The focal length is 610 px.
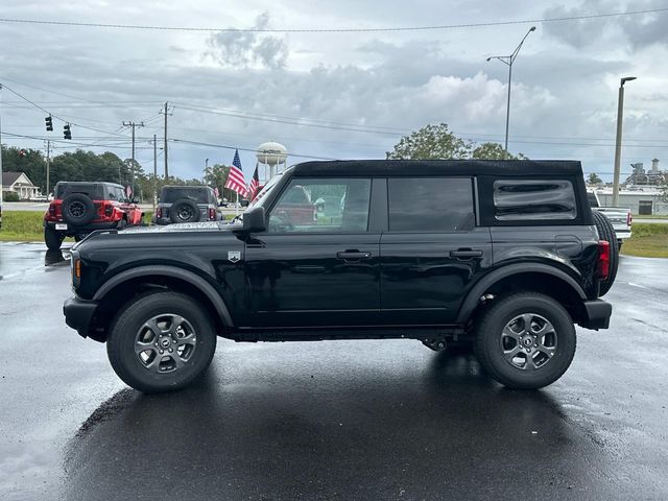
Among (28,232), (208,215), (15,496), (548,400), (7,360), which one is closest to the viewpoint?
(15,496)

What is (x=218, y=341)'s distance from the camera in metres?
6.94

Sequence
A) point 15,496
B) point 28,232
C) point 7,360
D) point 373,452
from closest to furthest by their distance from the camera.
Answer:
point 15,496 → point 373,452 → point 7,360 → point 28,232

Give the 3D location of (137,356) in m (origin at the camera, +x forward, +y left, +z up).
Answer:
(4.92, 1.58, -0.85)

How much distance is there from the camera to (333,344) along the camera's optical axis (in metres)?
6.85

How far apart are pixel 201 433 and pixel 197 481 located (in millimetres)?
729

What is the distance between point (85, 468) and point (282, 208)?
2438 mm

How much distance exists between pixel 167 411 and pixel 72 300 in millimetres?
1302

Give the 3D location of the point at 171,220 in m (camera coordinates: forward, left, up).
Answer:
(18.47, 4.89, 0.90)

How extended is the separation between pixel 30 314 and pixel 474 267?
6.17 metres

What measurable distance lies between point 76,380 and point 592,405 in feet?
14.3

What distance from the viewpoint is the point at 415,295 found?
5.10 m

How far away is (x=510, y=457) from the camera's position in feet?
12.7

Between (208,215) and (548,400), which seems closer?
(548,400)

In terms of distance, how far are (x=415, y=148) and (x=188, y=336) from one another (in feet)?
122

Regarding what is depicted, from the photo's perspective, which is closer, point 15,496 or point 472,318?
point 15,496

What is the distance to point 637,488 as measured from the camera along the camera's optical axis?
3.48 metres

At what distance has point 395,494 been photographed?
11.1 feet

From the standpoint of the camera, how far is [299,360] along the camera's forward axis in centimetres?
617

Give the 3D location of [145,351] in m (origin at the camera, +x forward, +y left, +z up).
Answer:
(4.97, 1.53, -0.82)

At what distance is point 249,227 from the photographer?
4.91 m

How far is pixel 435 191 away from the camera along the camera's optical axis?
5238 mm

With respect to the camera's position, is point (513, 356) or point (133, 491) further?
point (513, 356)
